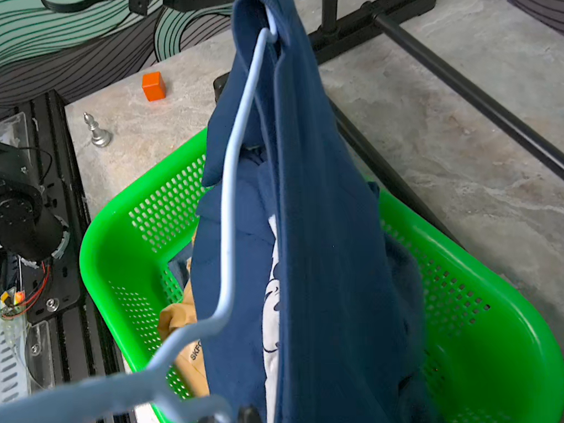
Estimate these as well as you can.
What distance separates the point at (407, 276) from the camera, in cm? 34cm.
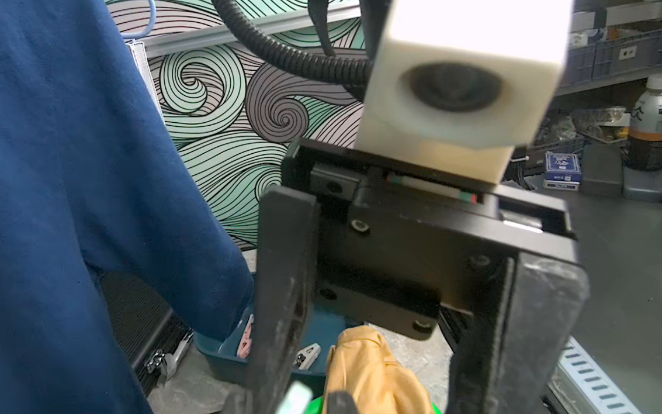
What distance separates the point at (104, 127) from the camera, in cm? 23cm.
